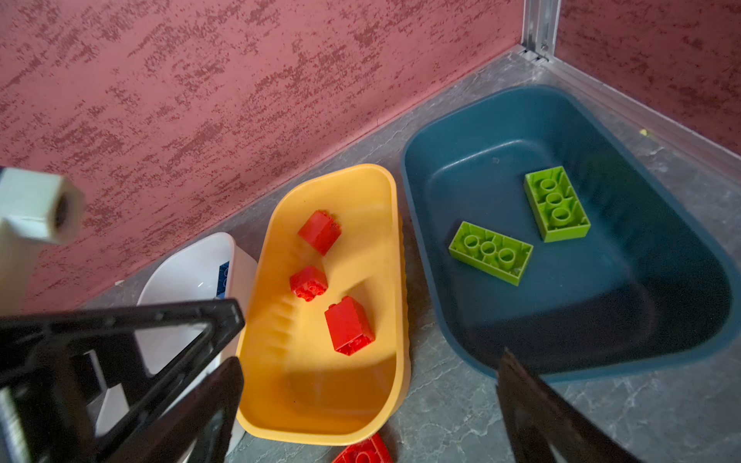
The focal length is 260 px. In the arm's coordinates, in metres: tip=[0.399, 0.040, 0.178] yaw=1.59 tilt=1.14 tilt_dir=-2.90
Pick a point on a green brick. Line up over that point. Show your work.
Green brick: pixel (482, 248)
Where the gripper would land: (450, 401)
Error right in the image ~ 0.055 m
Error up in the image ~ 0.111 m
Image right, in the arm's axes = (cos(yaw), sin(yaw)) = (cos(1.59), sin(1.59)) = (-0.019, 1.000)
Image up, in the arm's axes = (-sin(yaw), cos(yaw)) = (-1.000, -0.019)
Move = error right * image right + error up * image up = 0.055 * (-0.019, 1.000) + 0.111 * (-1.000, -0.019) = (-0.112, 0.053) m
Target = tip + move = (0.399, 0.040) + (-0.112, 0.053) = (0.287, 0.093) m
Length of the move = sqrt((-0.112)**2 + 0.053**2) = 0.124 m
Lined up before the move (within 0.02 m)? 0.124 >= 0.02, so no
